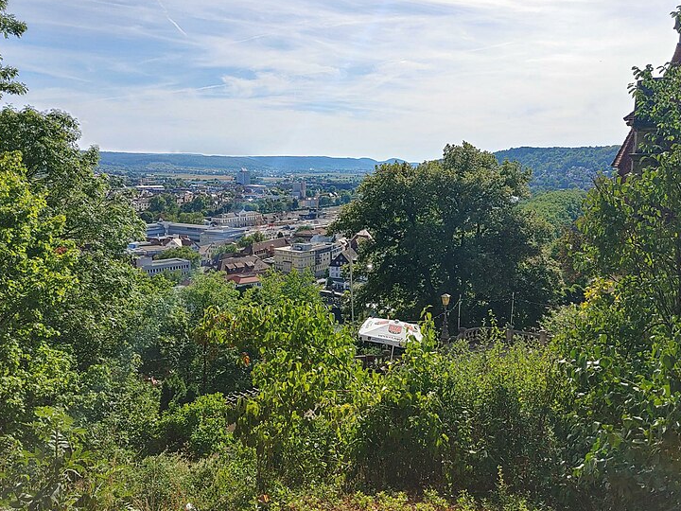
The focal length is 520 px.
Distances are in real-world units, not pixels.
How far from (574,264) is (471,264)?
1397 centimetres

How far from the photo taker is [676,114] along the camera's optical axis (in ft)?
16.4

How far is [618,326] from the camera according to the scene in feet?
16.0

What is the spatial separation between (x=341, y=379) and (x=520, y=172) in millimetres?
19586

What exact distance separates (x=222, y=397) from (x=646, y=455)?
34.2 ft

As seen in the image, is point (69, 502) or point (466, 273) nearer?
point (69, 502)

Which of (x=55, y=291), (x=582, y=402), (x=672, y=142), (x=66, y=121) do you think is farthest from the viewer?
(x=66, y=121)

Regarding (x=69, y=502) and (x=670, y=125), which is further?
(x=670, y=125)

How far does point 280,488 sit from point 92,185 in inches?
373

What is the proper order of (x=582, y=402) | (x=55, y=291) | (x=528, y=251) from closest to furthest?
(x=582, y=402) < (x=55, y=291) < (x=528, y=251)

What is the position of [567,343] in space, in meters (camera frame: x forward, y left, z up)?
(5.03, -2.20, -0.85)

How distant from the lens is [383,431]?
17.0 ft

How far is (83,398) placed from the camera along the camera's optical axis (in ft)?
31.3

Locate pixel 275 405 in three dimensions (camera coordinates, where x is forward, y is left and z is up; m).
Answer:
(5.04, 0.63, -1.45)

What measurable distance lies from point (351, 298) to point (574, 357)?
15.6 metres

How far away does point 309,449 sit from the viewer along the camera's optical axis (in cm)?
532

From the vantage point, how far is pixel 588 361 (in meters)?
3.91

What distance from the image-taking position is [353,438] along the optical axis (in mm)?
5302

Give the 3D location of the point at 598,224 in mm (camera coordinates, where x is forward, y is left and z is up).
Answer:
(5064, -2515, 300)

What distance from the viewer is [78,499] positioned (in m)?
4.06

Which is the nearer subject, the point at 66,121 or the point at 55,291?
the point at 55,291

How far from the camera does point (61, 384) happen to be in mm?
7799

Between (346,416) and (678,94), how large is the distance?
15.2 ft
